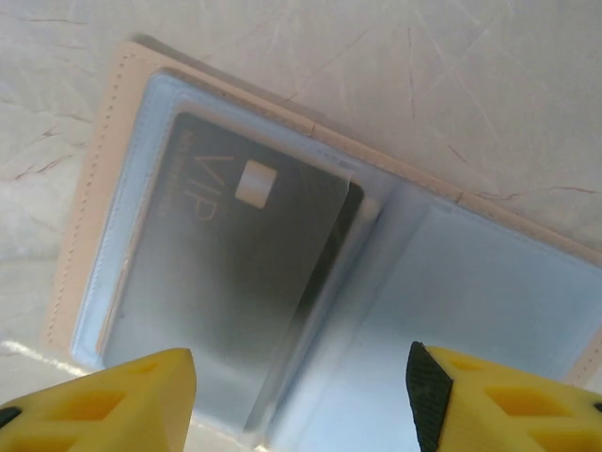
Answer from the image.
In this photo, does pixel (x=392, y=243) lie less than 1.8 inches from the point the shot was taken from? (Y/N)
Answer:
N
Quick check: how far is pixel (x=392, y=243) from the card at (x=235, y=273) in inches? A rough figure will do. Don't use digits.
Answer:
two inches
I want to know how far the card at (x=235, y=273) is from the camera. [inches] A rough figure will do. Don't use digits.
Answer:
four inches
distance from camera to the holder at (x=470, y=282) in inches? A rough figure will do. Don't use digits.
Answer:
four inches
